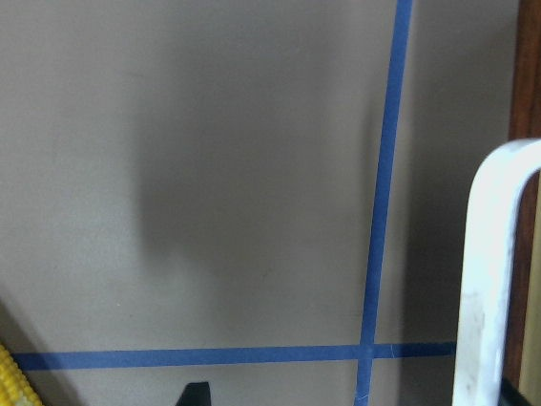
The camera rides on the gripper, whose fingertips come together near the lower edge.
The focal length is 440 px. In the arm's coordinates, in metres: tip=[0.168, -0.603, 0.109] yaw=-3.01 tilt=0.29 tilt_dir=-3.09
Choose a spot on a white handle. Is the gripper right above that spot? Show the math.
White handle: pixel (486, 306)
Going straight down, the gripper lands at: (276, 302)
Offset right in the image ≈ 0.031 m
Offset up in the image ≈ 0.039 m
Image right, in the arm's axes = (cos(yaw), sin(yaw)) = (cos(-3.01), sin(-3.01)) = (-0.991, -0.131)
Image up, in the arm's axes = (-sin(yaw), cos(yaw)) = (0.131, -0.991)
Move = offset right * image right + offset up * image up = 0.031 * (-0.991, -0.131) + 0.039 * (0.131, -0.991) = (-0.026, -0.043) m
New position = tip + move = (0.168, -0.603) + (-0.026, -0.043) = (0.142, -0.646) m
Distance to move = sqrt((-0.026)^2 + (-0.043)^2) = 0.050 m
Lined up (within 0.02 m)? 0.050 >= 0.02, so no
